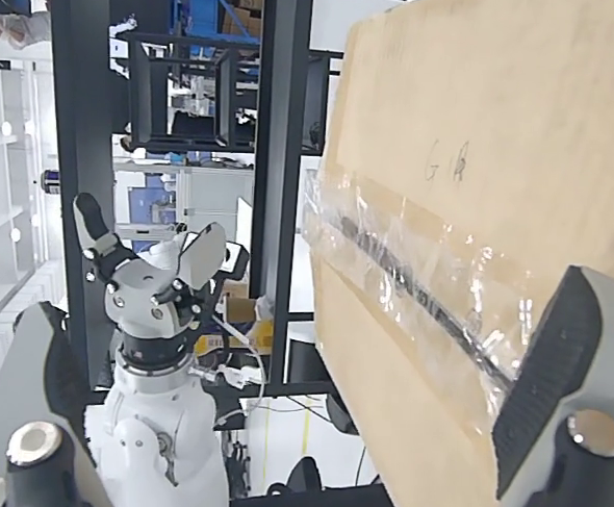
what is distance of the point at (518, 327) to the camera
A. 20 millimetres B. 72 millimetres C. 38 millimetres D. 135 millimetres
D.
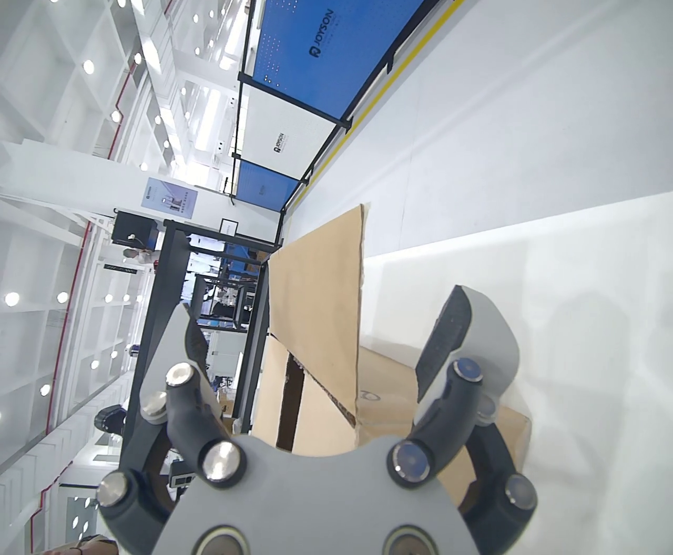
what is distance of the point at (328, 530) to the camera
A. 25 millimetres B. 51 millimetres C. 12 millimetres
B.
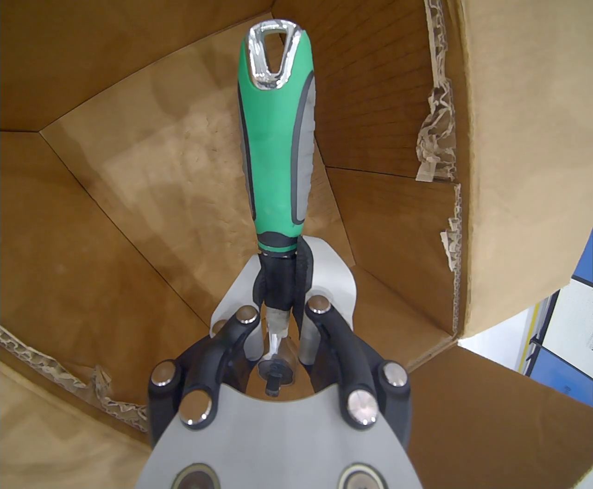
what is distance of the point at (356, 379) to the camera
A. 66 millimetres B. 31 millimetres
A.
